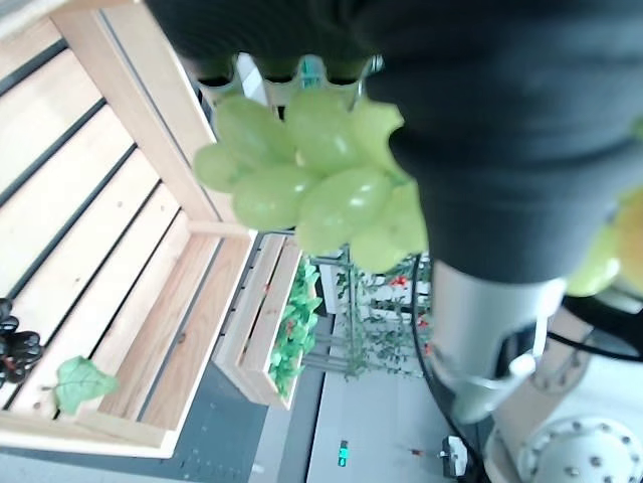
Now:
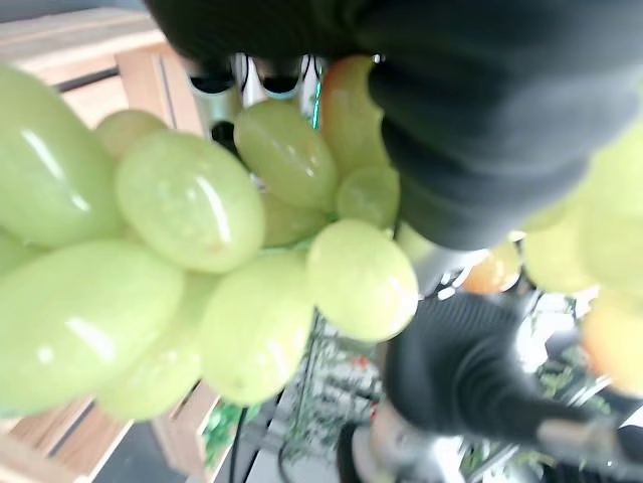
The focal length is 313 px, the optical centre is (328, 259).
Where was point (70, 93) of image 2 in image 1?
[33, 75]
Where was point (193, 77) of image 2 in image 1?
on the gripper
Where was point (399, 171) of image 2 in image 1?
moved
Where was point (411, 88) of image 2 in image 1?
on the gripper
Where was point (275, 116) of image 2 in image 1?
moved
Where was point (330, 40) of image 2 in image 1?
on the gripper
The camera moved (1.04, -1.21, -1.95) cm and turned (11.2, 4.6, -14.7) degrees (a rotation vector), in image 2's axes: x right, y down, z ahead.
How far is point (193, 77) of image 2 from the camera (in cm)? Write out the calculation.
In image 1: it moves with the camera, so can't triangulate
Depth ≈ 10.5 cm
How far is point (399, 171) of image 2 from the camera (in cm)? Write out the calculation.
In image 1: it moved, so can't triangulate
Depth ≈ 6.8 cm
